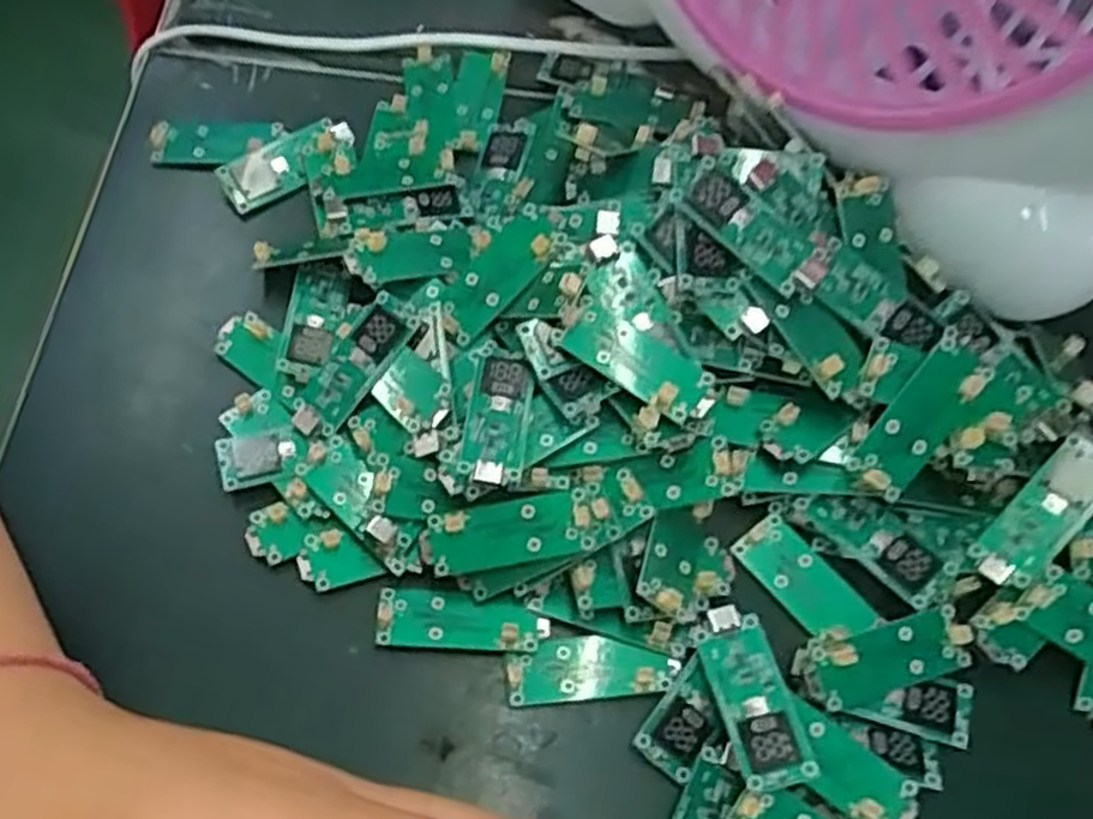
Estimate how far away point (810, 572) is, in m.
0.28
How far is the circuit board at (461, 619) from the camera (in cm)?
27.8
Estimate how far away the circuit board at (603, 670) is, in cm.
27.5
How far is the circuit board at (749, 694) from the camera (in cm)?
25.9
